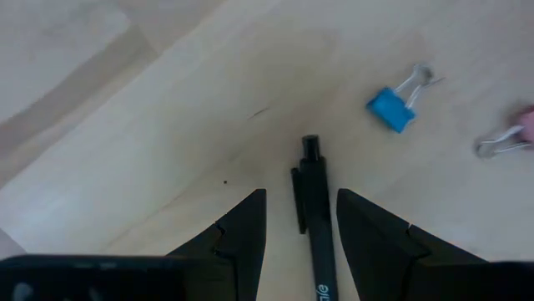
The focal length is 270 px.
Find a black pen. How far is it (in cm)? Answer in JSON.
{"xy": [315, 226], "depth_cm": 10.5}
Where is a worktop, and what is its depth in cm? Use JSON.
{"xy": [150, 125], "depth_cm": 9.9}
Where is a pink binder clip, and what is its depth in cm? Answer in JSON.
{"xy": [509, 137], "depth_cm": 10.7}
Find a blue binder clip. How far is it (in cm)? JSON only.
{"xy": [390, 109], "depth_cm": 9.7}
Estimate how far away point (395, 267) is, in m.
0.061
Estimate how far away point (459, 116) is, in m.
0.103
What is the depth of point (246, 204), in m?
0.087
